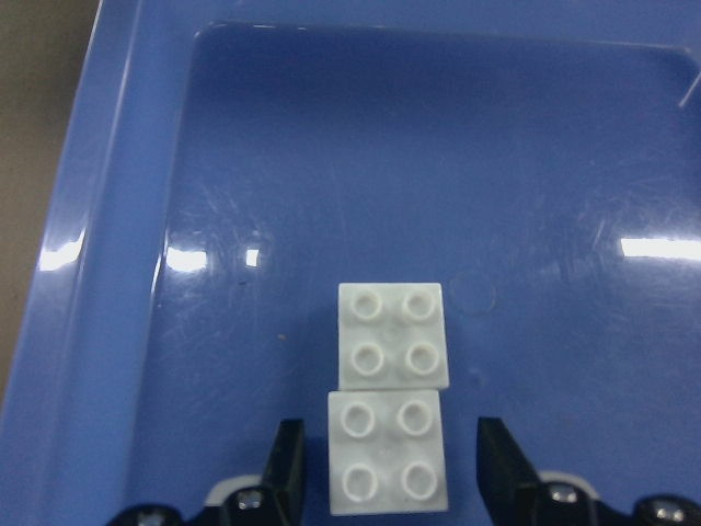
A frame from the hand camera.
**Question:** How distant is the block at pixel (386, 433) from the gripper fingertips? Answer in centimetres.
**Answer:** The fingertips are 2.4 cm from the block at pixel (386, 433).

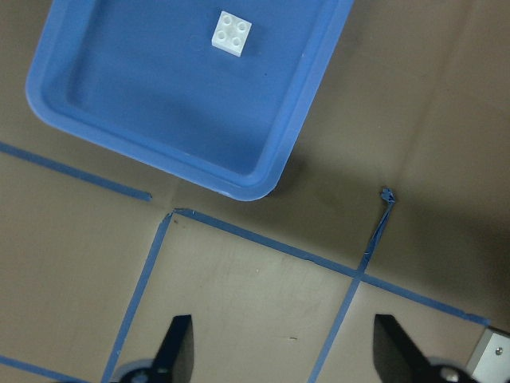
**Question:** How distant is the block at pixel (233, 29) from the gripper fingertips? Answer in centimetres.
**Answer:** The fingertips are 31.1 cm from the block at pixel (233, 29).

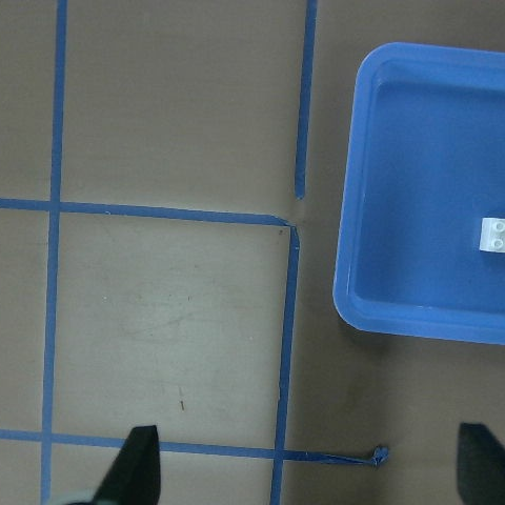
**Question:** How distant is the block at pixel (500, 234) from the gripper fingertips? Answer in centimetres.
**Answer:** The fingertips are 36.7 cm from the block at pixel (500, 234).

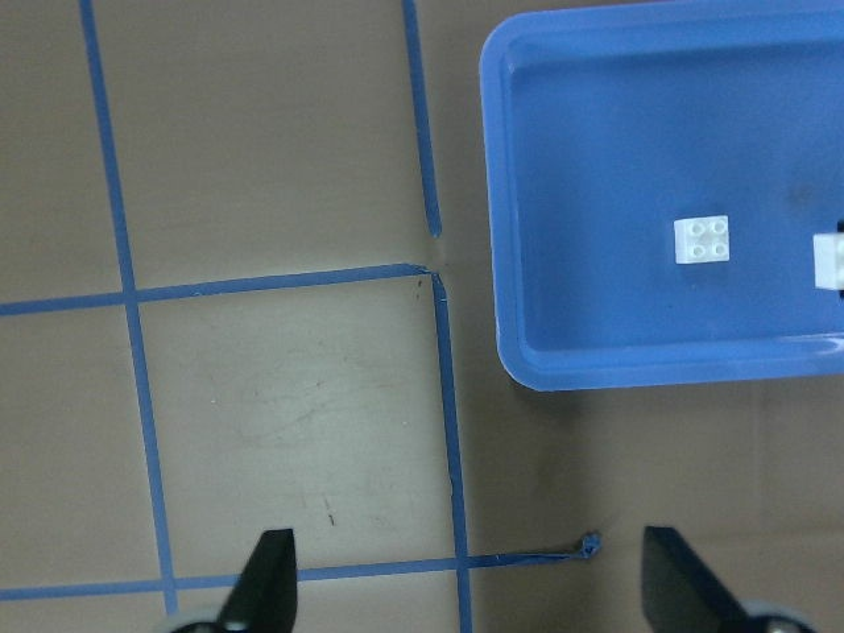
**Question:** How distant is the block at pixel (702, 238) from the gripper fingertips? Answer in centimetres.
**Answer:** The fingertips are 36.0 cm from the block at pixel (702, 238).

